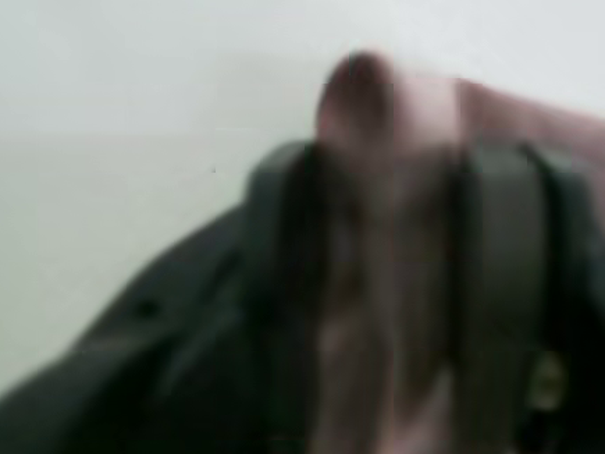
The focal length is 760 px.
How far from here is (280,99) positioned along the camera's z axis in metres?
0.125

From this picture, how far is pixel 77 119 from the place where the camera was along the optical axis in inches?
5.11

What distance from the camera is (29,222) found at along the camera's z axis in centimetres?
13.3

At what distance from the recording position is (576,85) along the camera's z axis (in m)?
0.118

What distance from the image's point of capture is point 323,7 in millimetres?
122

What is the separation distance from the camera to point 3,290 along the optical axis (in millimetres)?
136

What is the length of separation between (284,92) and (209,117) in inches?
0.51

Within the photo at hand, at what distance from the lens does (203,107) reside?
0.126 m

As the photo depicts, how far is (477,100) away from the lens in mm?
121

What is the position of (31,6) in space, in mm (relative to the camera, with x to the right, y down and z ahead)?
(-43, -35, 128)

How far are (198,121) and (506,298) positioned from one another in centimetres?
6.2

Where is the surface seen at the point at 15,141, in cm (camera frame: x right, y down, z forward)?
(-4.6, -1.4, 13.2)

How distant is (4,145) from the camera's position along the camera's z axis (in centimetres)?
13.2

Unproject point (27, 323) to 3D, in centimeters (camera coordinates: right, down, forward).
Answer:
(-4.6, 1.7, 13.7)

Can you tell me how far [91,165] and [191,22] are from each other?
0.029 meters
